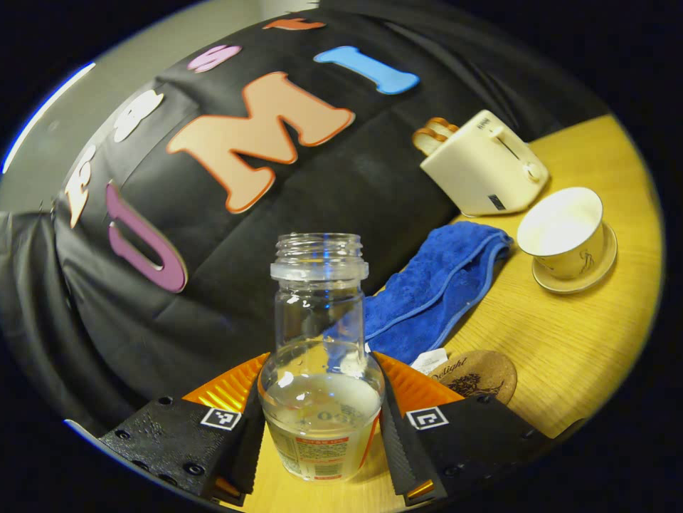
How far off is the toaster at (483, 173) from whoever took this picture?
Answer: 24.7cm
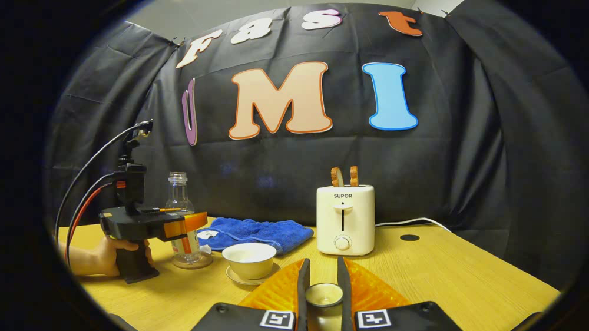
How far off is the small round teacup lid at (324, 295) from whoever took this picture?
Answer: 8.4cm
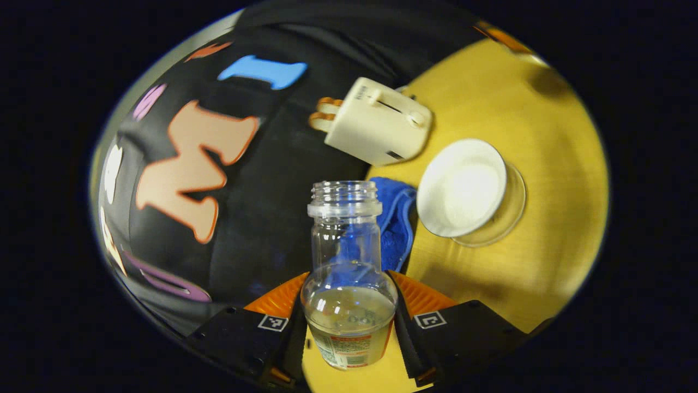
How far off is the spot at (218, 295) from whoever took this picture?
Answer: 32.8cm
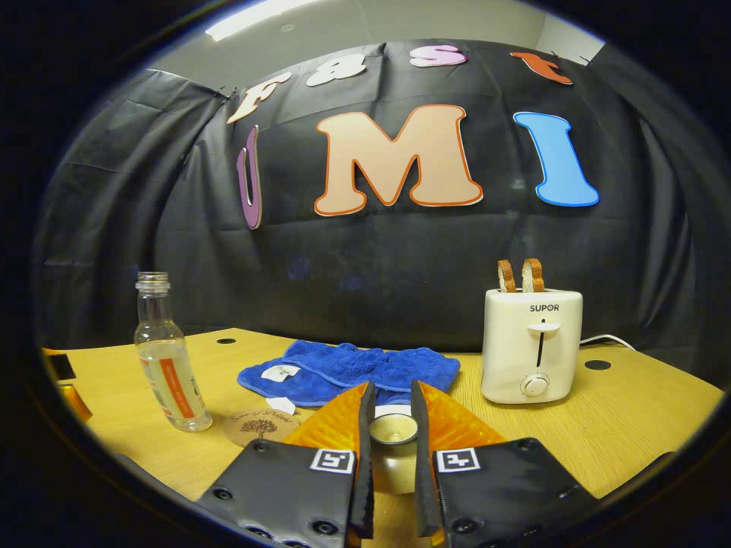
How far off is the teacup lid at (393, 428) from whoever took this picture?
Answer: 9.0cm
